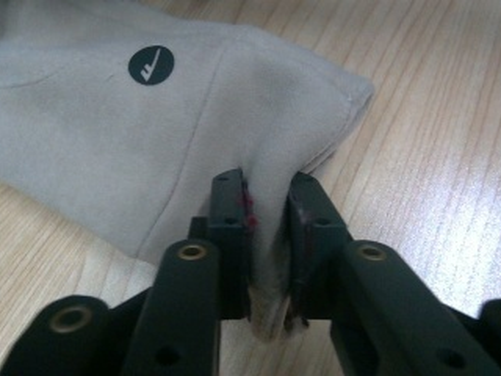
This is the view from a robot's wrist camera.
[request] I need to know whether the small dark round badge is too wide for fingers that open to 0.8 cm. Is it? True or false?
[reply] true
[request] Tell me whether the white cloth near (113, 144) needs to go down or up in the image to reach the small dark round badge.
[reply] up
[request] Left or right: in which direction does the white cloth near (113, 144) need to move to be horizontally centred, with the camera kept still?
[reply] right
